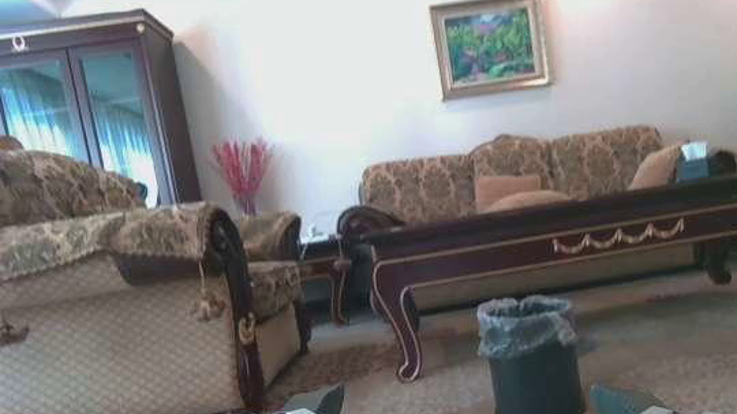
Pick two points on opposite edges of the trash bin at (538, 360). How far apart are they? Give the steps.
True size ~ 20.2 cm
Edge pixels: (490, 366), (574, 357)
Size in the image = sqrt((574 - 490)**2 + (366 - 357)**2) = 84 px
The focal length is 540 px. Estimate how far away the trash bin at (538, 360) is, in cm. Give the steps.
Depth = focal length * true size / size in the image = 540 * 20.2 / 84 = 129.9 cm
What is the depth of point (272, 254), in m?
2.319
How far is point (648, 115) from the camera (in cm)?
395.2
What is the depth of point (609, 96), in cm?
392.9
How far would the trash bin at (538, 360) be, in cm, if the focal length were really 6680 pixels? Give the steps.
Depth = focal length * true size / size in the image = 6680 * 20.2 / 84 = 1606.4 cm
